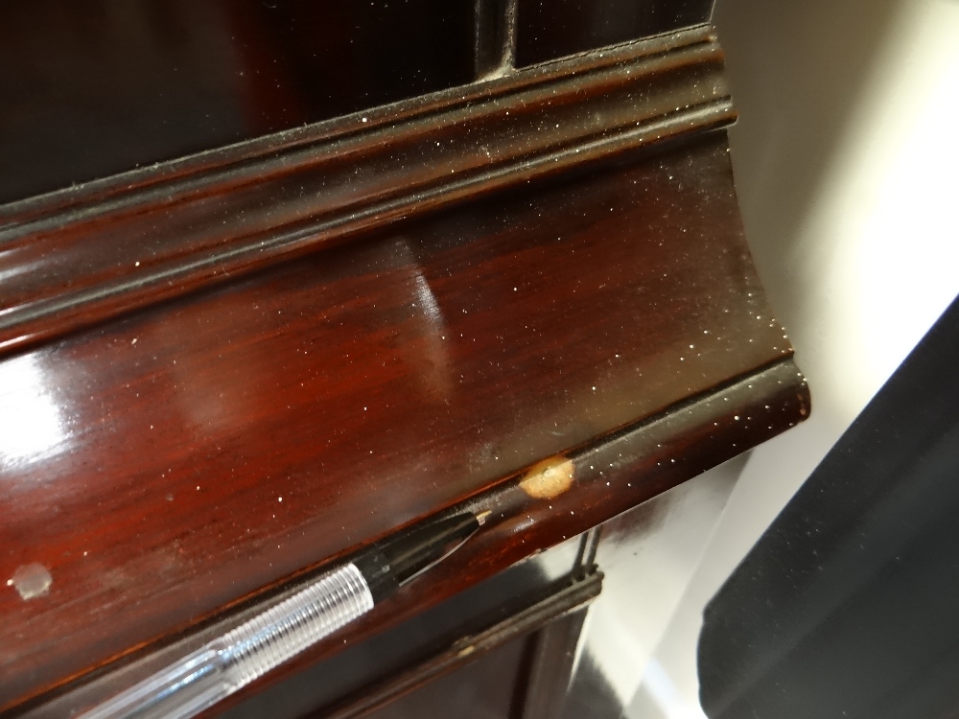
What gripper opening do I need for the ribbed chrome pen grip @ 292,625 (centimetres)? 0.9
What's your best estimate of how long the ribbed chrome pen grip @ 292,625 is (centimetres)? 3.1
